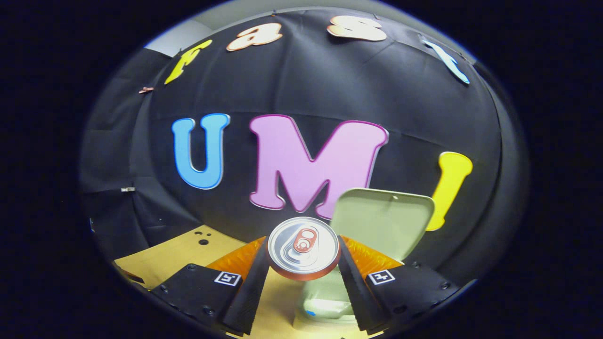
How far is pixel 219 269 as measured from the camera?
0.068 metres

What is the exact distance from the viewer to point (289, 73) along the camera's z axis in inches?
12.67

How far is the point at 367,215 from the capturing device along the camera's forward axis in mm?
223

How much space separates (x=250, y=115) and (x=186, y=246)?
73.8cm

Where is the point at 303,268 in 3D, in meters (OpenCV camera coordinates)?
(0.001, 0.074, 0.086)

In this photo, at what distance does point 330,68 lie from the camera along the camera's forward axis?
0.293 metres

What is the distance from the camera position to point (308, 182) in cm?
38.5

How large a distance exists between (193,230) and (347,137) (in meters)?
0.929

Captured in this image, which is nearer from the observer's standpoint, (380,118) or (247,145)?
(380,118)

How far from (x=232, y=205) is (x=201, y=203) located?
20.6 centimetres

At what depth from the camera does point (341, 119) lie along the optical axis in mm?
320

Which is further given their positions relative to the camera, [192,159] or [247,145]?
[192,159]

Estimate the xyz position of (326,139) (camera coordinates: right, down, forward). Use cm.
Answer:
(5.9, -9.2, 34.2)

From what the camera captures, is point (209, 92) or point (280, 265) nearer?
point (280, 265)

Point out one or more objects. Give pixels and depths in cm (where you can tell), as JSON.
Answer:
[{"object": "pop can", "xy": [303, 246], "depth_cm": 9.7}, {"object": "pale green bin", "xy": [329, 301]}]

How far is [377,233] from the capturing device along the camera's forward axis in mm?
222

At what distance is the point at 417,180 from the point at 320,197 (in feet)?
0.864

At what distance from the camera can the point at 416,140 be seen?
27.8cm
